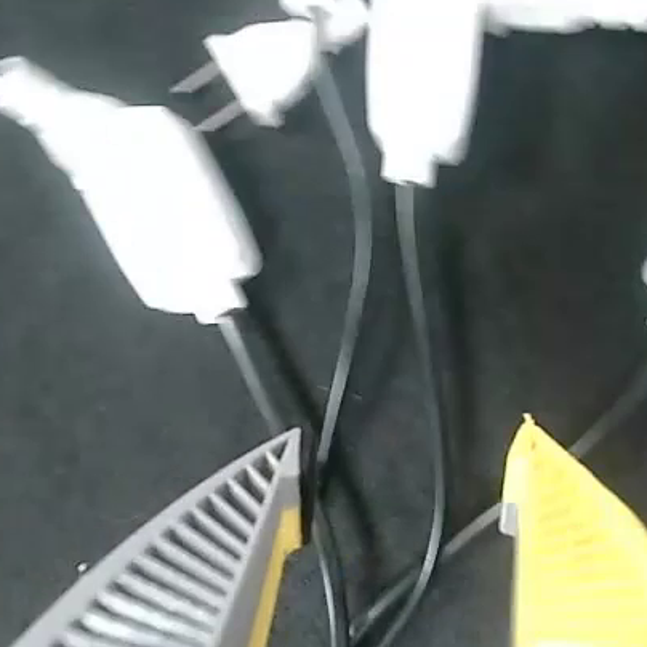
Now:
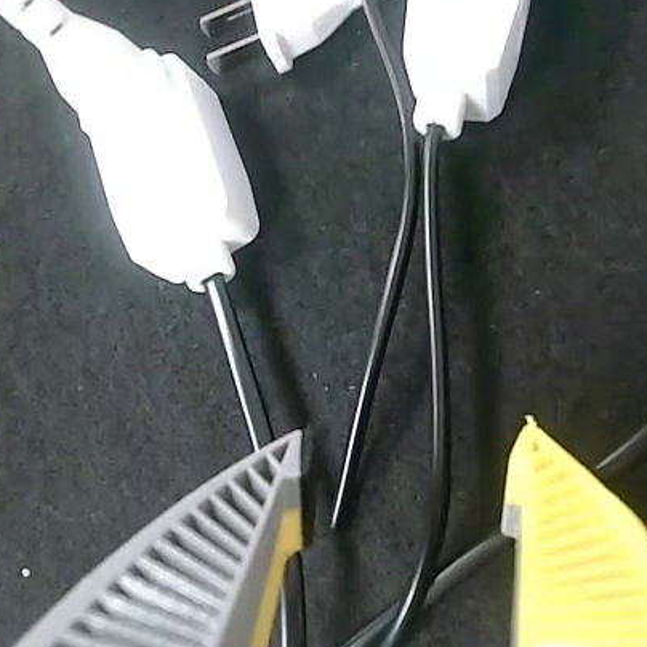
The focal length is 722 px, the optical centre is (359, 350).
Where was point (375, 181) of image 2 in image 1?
[357, 216]
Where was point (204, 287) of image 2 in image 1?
[217, 320]
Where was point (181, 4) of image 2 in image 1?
[149, 42]
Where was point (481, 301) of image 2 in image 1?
[459, 320]
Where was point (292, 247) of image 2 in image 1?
[289, 276]
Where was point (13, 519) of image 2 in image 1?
[64, 526]
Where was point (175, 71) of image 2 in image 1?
[169, 131]
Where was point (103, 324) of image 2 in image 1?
[120, 351]
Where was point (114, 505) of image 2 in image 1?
[157, 507]
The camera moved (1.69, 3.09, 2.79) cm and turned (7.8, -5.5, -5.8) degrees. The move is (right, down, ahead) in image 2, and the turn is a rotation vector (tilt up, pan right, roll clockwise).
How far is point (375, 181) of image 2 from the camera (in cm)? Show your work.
In image 1: (357, 216)
Lens distortion: small
Without the rotation = (357, 216) rotated by (-7.8, 5.5, 5.8) degrees = (434, 319)
Shift in y = 319 - 181 = 138 px
Pixels from centre = 319 - 350 = -31 px
Depth = (focal length * move down - pixels from centre * move ahead) / shift = (722 * 3.09 - (-31) * 2.79) / 138 = (2230.98 - (-86.49)) / 138 = 2317.47 / 138 = 16.8 cm
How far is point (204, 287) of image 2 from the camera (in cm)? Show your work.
In image 1: (217, 320)
Lens distortion: small
Without the rotation = (217, 320) rotated by (-7.8, 5.5, 5.8) degrees = (286, 408)
Shift in y = 408 - 287 = 121 px
Pixels from centre = 408 - 350 = 58 px
Depth = (focal length * move down - pixels from centre * move ahead) / shift = (722 * 3.09 - 58 * 2.79) / 121 = (2230.98 - 161.82) / 121 = 2069.16 / 121 = 17.1 cm
